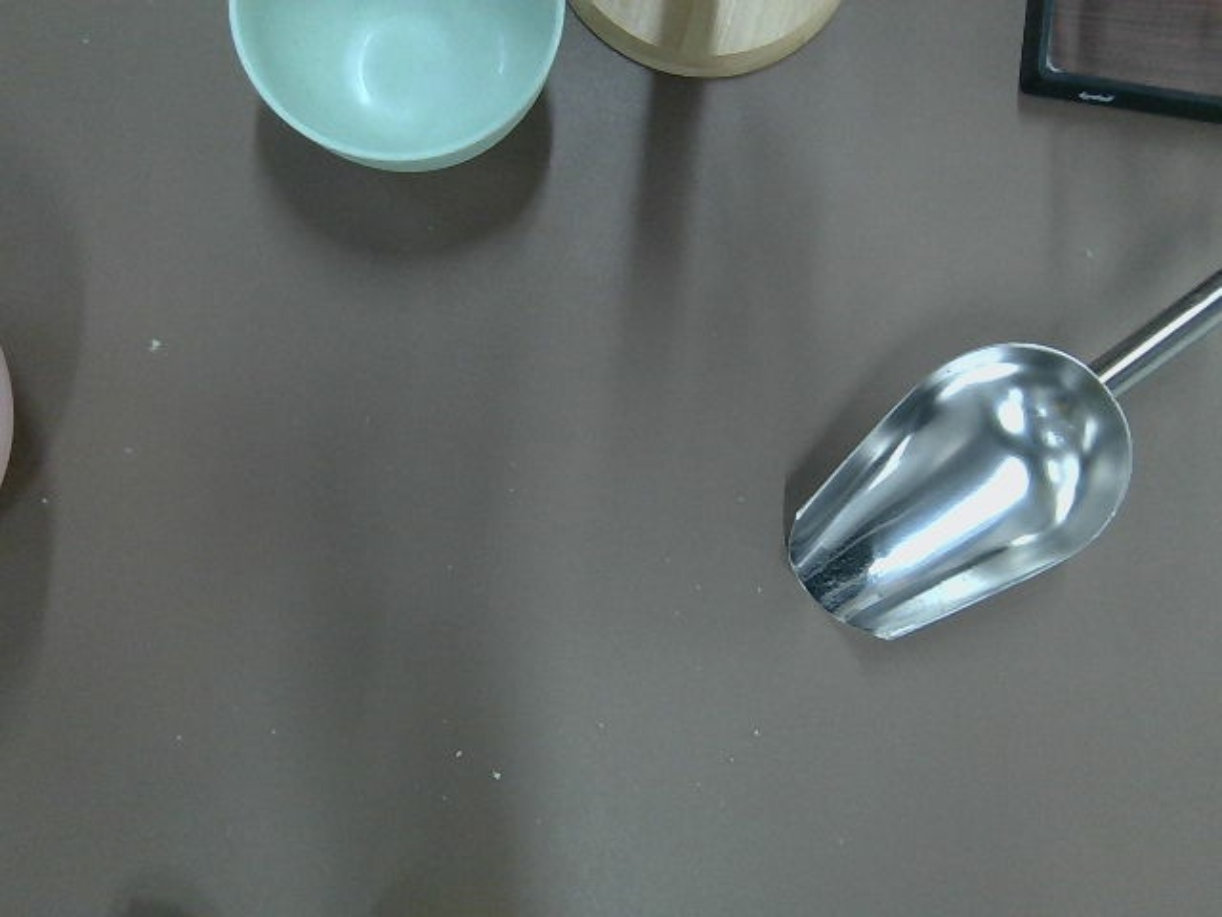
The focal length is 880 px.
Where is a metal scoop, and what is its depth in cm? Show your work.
Position in the image: (990, 476)
Edge pixels: (973, 352), (1073, 552)
Apparent size = √((1073 - 973)² + (552 - 352)²) = 224 px
True size ≈ 9.5 cm
Depth = focal length × true size / apparent size = 880 × 9.5 / 224 = 37.3 cm
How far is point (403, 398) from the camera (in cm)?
39.9
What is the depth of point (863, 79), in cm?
41.8
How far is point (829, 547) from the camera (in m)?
0.387
